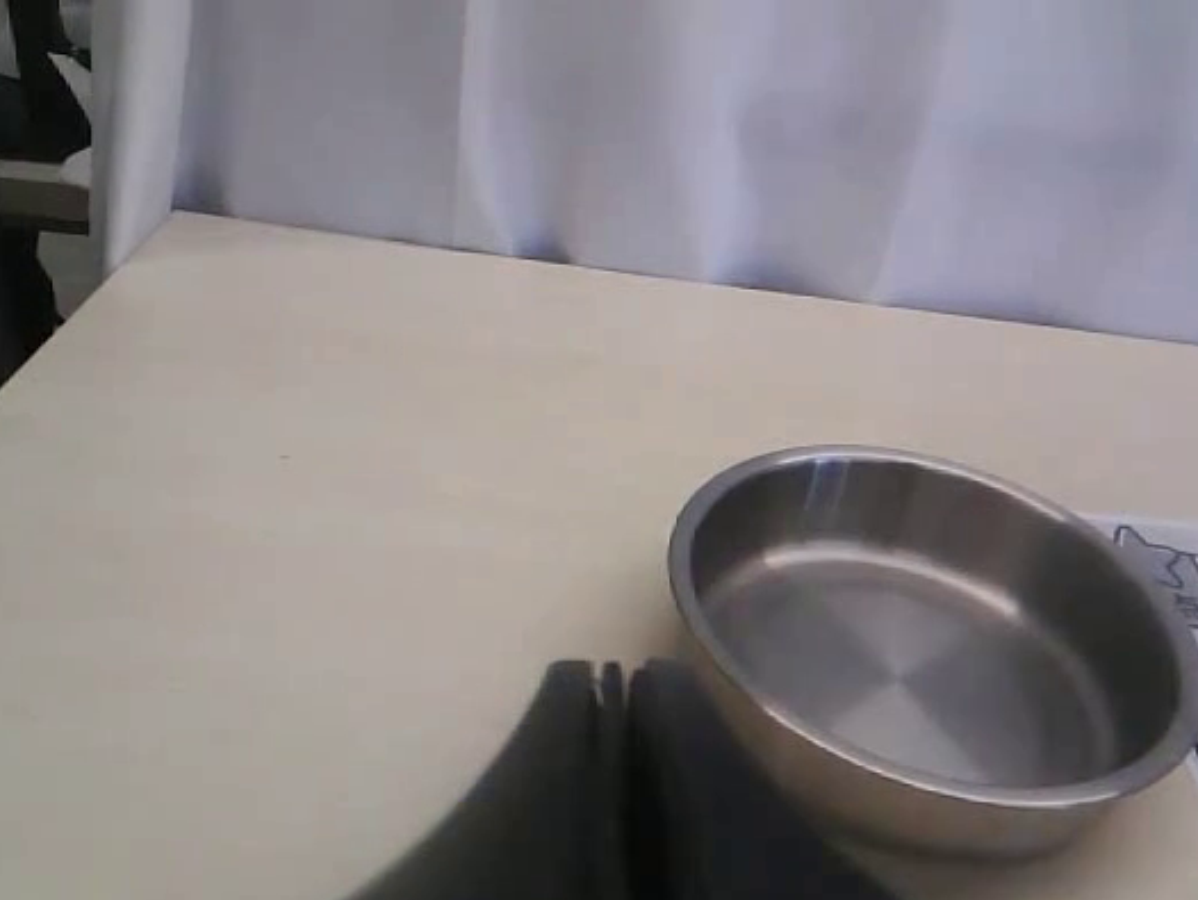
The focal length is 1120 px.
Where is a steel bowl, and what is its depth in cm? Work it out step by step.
Pixel: (698, 618)
Edges: (670, 576), (1195, 736)
Span in pixels = √((1195 - 670)² + (736 - 576)²) = 549 px
True span ≈ 16.7 cm
Depth = focal length · true span / span in pixels = 1120 · 16.7 / 549 = 34.1 cm
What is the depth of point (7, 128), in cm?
75.6
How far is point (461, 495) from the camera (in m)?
0.467
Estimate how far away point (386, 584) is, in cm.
41.5
